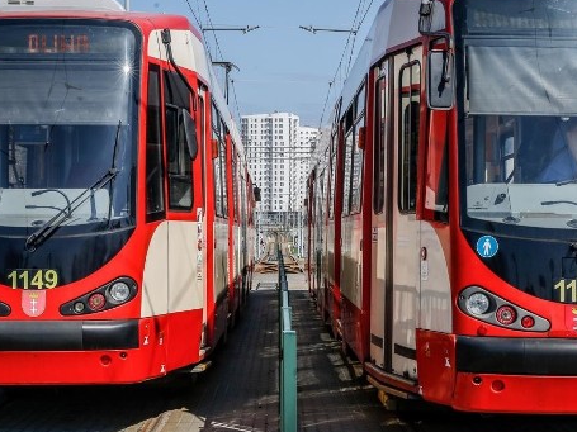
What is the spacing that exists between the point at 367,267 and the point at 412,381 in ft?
6.79

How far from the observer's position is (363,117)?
35.1 ft

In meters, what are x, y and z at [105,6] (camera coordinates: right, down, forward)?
(-1.82, -2.08, 10.64)

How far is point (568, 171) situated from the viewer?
800 centimetres

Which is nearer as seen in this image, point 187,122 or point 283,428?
point 283,428

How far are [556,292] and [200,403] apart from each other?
15.6 ft

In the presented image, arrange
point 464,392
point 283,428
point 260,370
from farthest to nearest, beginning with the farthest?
point 260,370
point 464,392
point 283,428

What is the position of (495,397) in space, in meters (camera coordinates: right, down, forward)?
(1.48, 1.30, 7.67)

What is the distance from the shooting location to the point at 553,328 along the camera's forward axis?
773 centimetres

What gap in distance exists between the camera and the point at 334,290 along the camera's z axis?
14859 mm

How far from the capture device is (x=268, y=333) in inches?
742

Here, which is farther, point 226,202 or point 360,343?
point 226,202

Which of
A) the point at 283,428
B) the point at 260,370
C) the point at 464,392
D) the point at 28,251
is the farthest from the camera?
the point at 260,370

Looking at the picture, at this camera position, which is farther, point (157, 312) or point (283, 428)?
point (157, 312)

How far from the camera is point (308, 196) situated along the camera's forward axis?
1004 inches

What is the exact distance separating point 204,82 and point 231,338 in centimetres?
722

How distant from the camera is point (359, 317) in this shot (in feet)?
35.1

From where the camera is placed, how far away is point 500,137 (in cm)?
800

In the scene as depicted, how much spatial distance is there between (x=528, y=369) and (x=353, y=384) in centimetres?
524

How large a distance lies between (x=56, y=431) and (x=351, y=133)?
15.1ft

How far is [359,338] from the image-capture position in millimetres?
10650

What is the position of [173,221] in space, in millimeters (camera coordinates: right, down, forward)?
(-1070, 47, 9937)

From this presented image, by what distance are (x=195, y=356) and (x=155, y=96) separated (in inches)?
101
